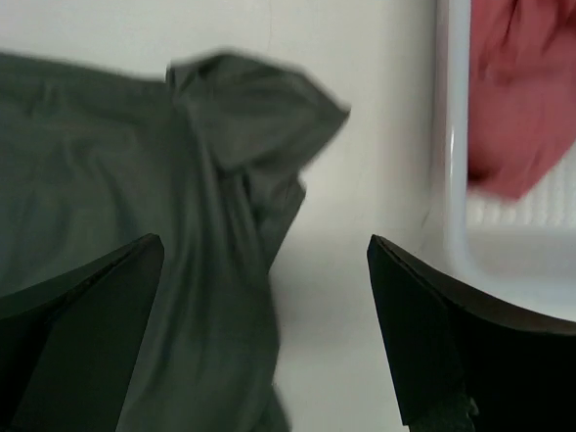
The lateral move that lines the hand up with the fabric at column 88, row 160 is 155 mm left.
To line up with the cloth at column 531, row 57, the gripper must shift right.
To be level with the fabric at column 88, row 160, the gripper must still advance 145 mm.
